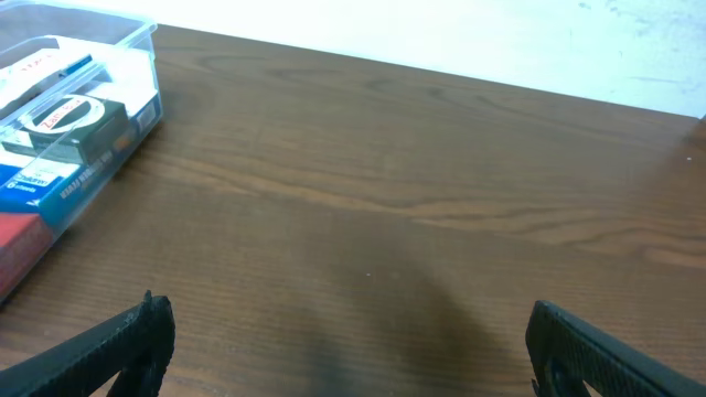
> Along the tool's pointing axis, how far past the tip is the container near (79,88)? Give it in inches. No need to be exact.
10 in in the pointing direction.
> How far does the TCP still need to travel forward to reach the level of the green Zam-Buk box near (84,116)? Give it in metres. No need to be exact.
Something like 0.21 m.
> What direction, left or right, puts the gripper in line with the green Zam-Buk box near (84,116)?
Left, judging by the image.
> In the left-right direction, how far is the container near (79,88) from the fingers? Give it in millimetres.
249 mm left, roughly.
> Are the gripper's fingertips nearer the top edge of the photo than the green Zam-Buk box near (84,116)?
No.
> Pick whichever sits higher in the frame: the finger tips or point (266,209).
In the frame, point (266,209) appears higher than the finger tips.
